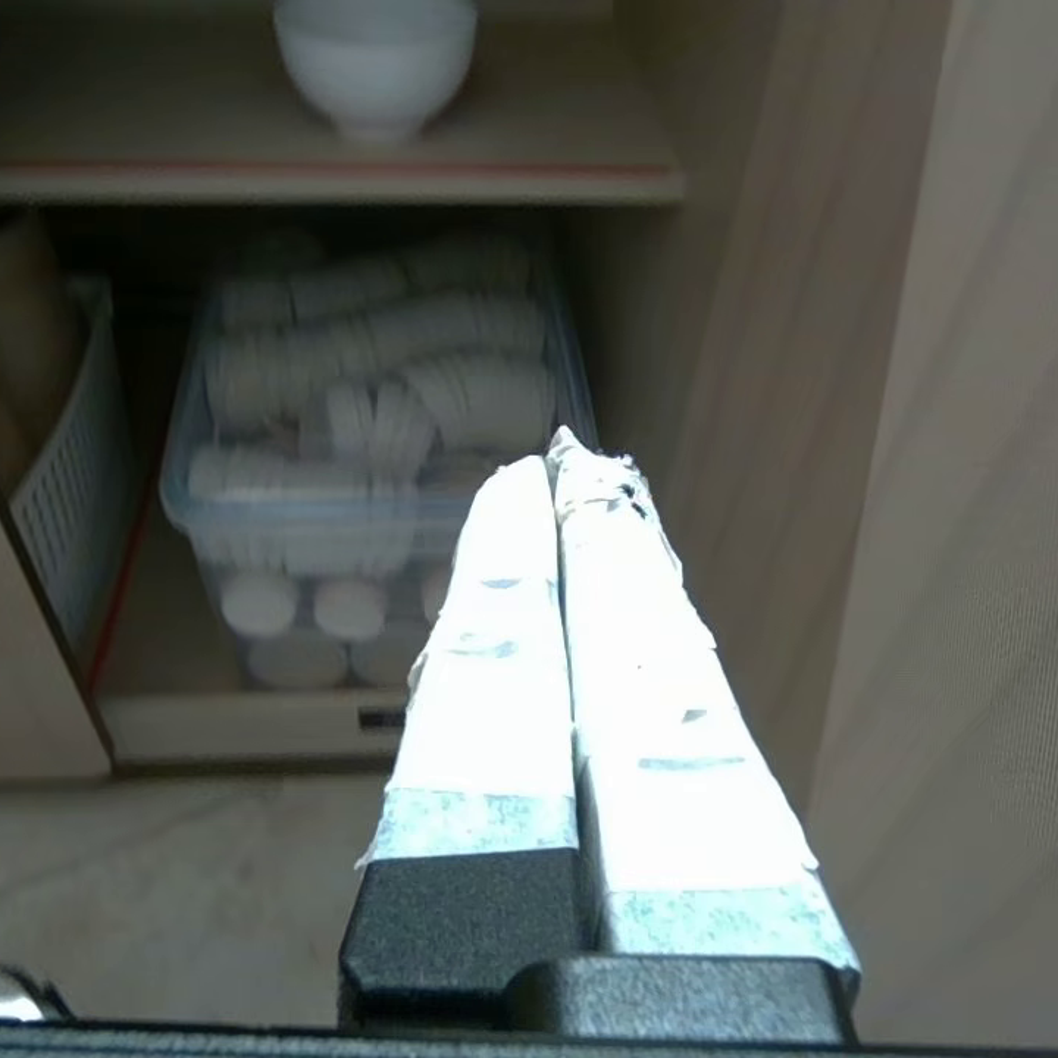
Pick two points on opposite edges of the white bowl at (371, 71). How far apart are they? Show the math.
True size ≈ 9.8 cm
Endpoints: (288, 71), (466, 71)
Apparent size = 466 - 288 = 178 px
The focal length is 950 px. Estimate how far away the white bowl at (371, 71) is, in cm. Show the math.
Distance = focal length * true size / apparent size = 950 * 9.8 / 178 = 52.3 cm
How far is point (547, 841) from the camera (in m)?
0.07
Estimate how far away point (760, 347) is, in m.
0.43
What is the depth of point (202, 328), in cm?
75.6
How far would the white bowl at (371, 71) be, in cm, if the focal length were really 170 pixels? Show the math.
Distance = focal length * true size / apparent size = 170 * 9.8 / 178 = 9.4 cm
